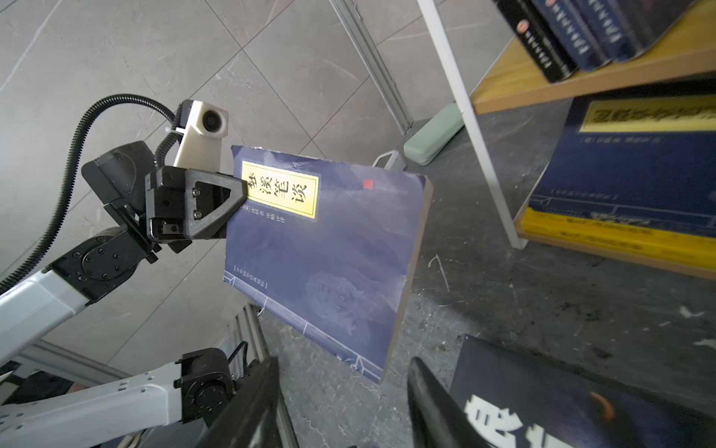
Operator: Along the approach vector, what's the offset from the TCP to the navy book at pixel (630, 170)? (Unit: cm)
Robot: roughly 15.5 cm
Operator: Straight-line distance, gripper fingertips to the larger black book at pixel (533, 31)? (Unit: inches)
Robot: roughly 8.5 in
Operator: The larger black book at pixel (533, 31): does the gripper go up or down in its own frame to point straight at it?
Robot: up
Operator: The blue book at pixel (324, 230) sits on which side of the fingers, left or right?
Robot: left
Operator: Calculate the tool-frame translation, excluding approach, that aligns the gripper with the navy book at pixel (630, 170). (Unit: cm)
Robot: 26.0 cm to the right, then 2.7 cm up
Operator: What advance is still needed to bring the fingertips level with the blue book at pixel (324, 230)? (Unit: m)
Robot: roughly 0.103 m
